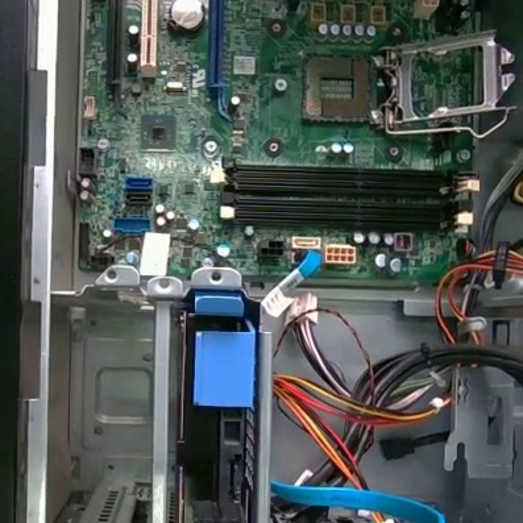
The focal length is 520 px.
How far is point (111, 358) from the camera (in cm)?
33.5
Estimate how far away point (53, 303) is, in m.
0.194
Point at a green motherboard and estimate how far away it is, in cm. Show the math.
Pixel: (258, 86)
Opposite edges: (81, 142), (470, 142)
Apparent size = 470 - 81 = 389 px
Actual size: about 24.1 cm
Distance = focal length * actual size / apparent size = 520 * 24.1 / 389 = 32.2 cm
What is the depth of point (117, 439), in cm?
33.4
